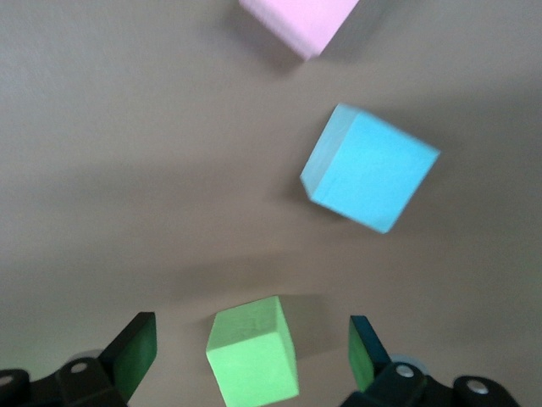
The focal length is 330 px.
Question: If I want the jaws centered on the light blue block seen at <366, 169> vertically in the wrist view, how far up or down do I go? In m, please. Leave out the unit. Use signs: + is up.
Answer: 0.082

Question: How far do the fingertips need to slide left or right to match up with the pink block seen at <306, 25>? In m, please. Leave out the unit. Positive means right.
Answer: 0.027

Question: Depth reading at the light blue block seen at <366, 169>? In m, please. Leave out the unit.
Answer: 0.199

Question: What's the lateral misalignment of the light blue block seen at <366, 169> relative to the jaws? In m, please. Leave out the unit. Count right as positive.
Answer: 0.066

